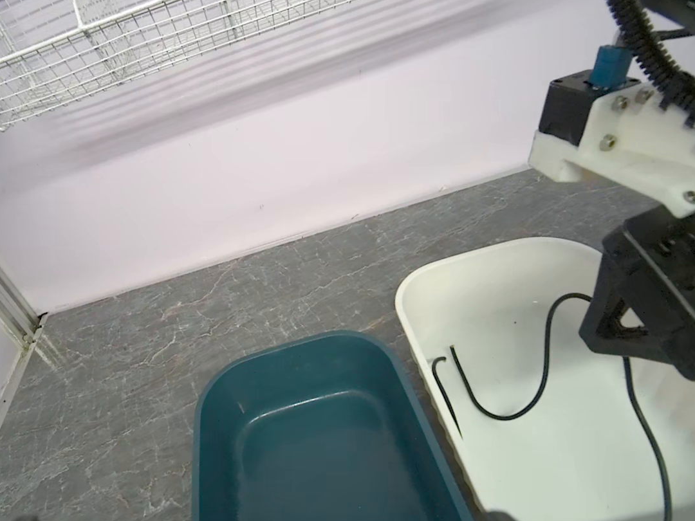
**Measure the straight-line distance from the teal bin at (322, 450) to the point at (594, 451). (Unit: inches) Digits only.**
7.5

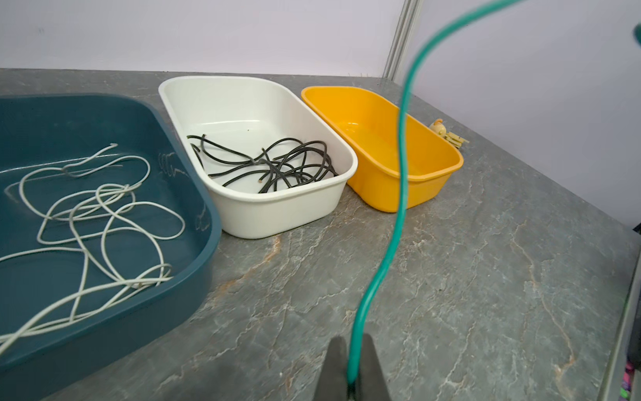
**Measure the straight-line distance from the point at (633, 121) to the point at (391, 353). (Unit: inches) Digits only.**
25.2

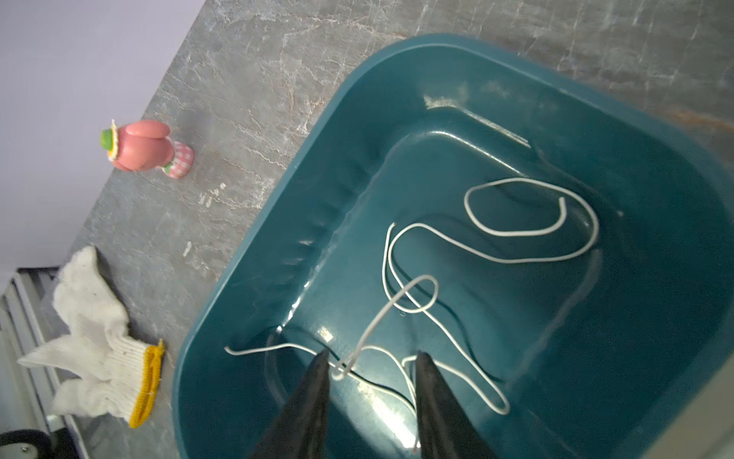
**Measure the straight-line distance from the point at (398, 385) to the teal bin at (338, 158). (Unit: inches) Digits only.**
5.4

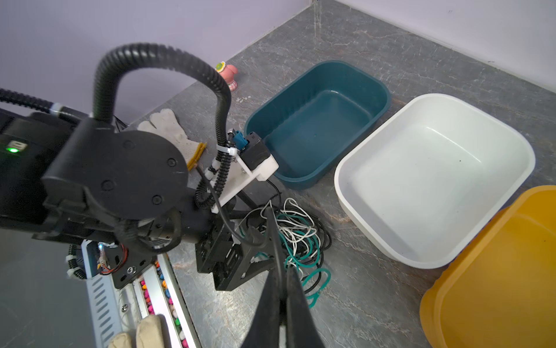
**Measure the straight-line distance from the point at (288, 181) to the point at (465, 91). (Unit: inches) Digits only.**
15.6

